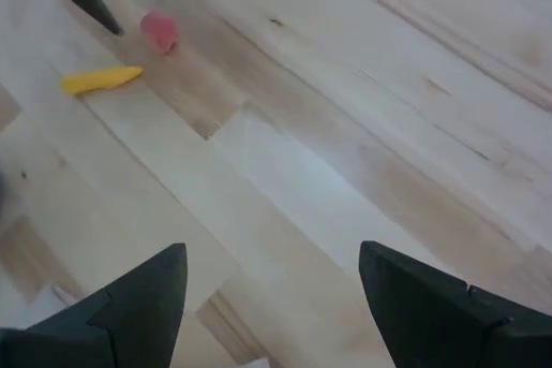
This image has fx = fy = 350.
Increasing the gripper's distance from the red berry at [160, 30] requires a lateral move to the right.
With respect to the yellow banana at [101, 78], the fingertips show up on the right side of the frame.
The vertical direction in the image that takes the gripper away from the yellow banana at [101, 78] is down.
